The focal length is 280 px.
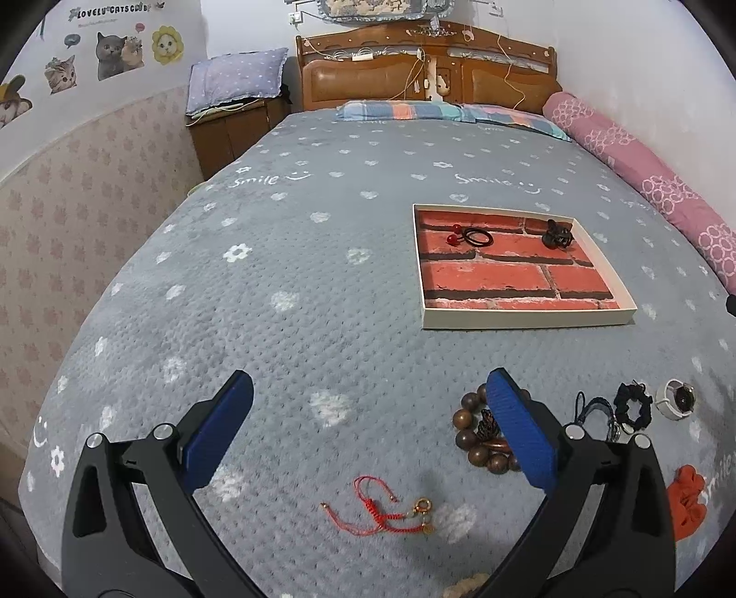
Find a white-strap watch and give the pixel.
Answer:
(676, 398)

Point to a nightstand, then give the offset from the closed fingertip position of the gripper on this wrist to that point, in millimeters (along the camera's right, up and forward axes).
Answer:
(230, 134), offset (-859, 1031, 1299)

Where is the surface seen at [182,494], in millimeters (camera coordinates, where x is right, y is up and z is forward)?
(-43, -47, 43)

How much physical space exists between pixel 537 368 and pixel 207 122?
201.2cm

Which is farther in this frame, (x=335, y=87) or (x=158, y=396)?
(x=335, y=87)

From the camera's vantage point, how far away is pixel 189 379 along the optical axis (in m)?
0.269

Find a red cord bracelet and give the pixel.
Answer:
(377, 516)

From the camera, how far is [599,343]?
11.03 inches

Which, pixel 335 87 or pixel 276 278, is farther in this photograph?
pixel 335 87

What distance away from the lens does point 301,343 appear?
1.018 feet

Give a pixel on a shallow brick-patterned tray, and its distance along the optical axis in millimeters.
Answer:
[529,319], 296 millimeters

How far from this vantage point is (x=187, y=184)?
149.3cm

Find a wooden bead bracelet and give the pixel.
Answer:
[479,435]

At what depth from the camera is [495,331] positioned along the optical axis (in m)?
0.313

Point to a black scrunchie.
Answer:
(635,405)

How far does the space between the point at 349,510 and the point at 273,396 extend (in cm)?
13.4

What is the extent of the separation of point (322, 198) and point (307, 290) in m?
0.278

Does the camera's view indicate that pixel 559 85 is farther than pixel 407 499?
Yes

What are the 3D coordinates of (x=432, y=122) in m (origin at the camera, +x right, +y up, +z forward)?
(0.310, 0.818, 1.161)

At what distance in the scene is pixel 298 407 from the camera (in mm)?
254

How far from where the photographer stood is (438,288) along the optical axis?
0.366 meters

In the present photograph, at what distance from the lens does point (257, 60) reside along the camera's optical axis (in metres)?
1.233

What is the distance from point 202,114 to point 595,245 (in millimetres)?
2015
